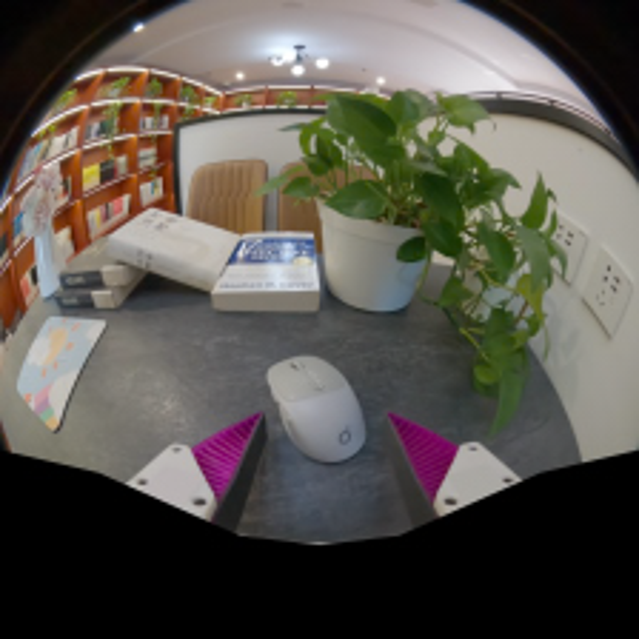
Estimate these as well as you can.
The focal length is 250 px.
Of the surface at (309, 423) and the surface at (172, 255), which sits deeper in the scene?
The surface at (172, 255)
Please compute the straight-line distance between the surface at (229, 332) and the surface at (375, 272). No need to be exact.
Roughly 19 cm
From the camera's viewpoint, is the surface at (338, 238) closer in than the surface at (155, 440)?
No
Given the surface at (229, 332) and the surface at (312, 474), return the one closer to the camera.
The surface at (312, 474)
How far off is the surface at (375, 272) from whoever took this picture? No need to be exact.
Roughly 28 cm
